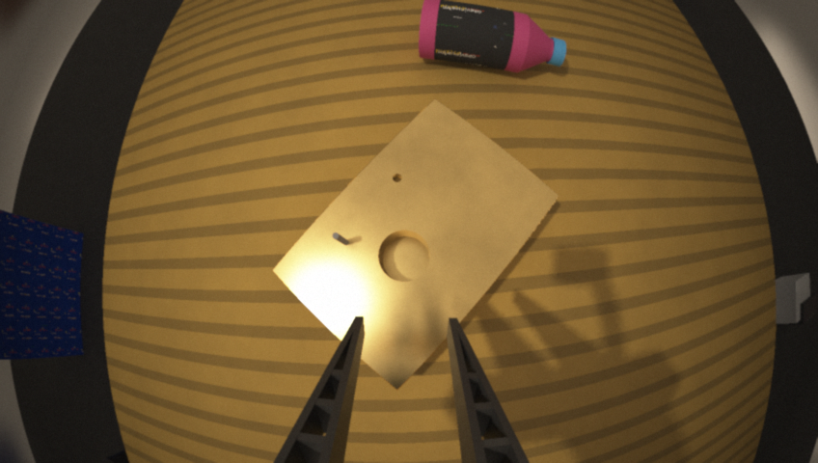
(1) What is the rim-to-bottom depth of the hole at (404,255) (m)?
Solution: about 0.025 meters
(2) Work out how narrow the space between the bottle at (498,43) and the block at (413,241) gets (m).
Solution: about 0.068 meters
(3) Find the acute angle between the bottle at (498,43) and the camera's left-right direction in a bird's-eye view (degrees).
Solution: about 9°
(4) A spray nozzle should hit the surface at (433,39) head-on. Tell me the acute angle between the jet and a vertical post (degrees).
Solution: about 66°
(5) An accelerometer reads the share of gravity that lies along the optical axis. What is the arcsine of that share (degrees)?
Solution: about 79°
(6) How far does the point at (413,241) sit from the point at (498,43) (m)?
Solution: about 0.197 meters
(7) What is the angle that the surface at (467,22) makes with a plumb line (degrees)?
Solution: about 61°
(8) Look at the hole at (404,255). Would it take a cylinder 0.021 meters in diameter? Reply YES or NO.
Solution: YES
